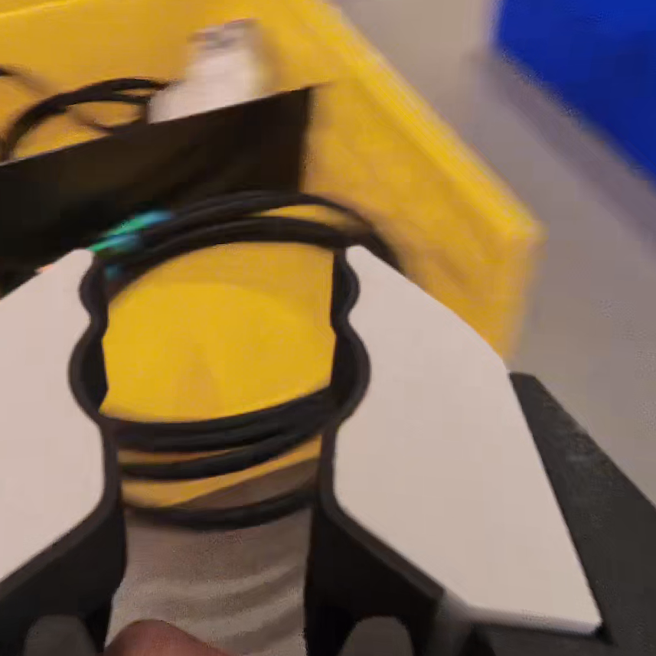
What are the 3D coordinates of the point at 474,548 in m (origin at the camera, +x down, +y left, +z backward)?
(0.024, -0.015, -0.072)

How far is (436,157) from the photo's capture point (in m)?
0.233

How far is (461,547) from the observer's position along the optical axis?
0.234ft

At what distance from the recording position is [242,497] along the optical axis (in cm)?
24.8

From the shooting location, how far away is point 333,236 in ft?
0.996

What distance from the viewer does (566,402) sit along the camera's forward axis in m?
0.295

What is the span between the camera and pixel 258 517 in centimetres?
21.7

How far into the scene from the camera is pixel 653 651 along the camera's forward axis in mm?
65

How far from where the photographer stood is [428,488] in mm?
78

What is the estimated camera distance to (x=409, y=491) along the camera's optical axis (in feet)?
0.252
